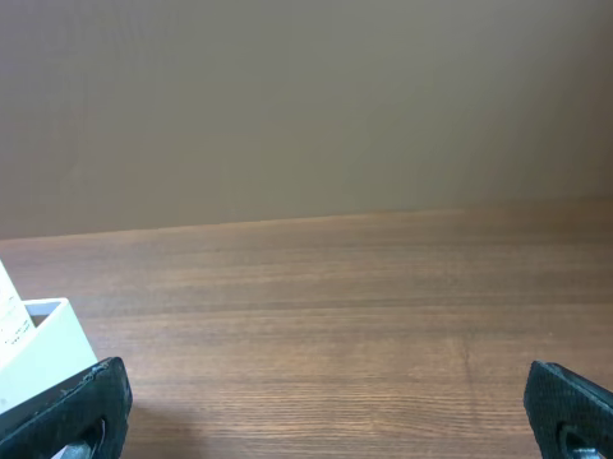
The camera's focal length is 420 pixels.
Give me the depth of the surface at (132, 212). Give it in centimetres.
66.9 centimetres

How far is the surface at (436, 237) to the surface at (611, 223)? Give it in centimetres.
22.1 centimetres

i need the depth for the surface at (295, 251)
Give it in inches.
21.5 inches

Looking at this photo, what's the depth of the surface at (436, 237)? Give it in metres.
0.528 metres

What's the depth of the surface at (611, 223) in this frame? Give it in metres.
0.494 metres

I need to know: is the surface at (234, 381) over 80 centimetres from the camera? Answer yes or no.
no

